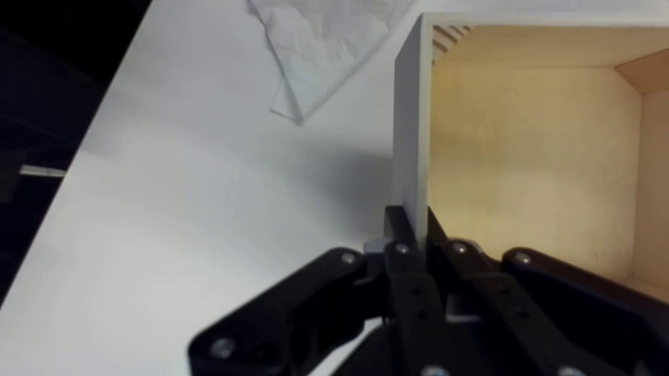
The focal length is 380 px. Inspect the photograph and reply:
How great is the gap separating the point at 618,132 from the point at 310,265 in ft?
0.619

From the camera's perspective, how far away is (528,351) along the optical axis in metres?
0.075

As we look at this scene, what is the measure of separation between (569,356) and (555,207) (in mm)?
157

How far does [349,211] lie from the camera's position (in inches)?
10.19

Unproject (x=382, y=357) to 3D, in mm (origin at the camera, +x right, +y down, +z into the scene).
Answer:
(10, 37, 84)

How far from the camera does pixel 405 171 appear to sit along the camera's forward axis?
6.38 inches

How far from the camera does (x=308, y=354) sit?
0.102 meters

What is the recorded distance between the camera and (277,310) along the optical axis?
0.096 metres

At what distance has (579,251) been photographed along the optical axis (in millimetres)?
208

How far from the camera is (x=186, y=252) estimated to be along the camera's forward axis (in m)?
0.245

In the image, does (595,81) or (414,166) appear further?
(595,81)

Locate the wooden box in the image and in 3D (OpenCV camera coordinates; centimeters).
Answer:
[533,151], at (10.6, -2.1, 20.8)

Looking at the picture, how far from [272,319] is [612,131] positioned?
0.207m

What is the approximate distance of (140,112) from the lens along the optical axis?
24.1 centimetres

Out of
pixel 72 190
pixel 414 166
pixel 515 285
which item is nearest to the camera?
pixel 515 285

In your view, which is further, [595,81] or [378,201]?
[378,201]

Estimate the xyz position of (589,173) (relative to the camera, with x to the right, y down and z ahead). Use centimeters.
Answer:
(13.6, -0.9, 20.8)

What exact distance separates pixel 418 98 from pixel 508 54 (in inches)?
2.64
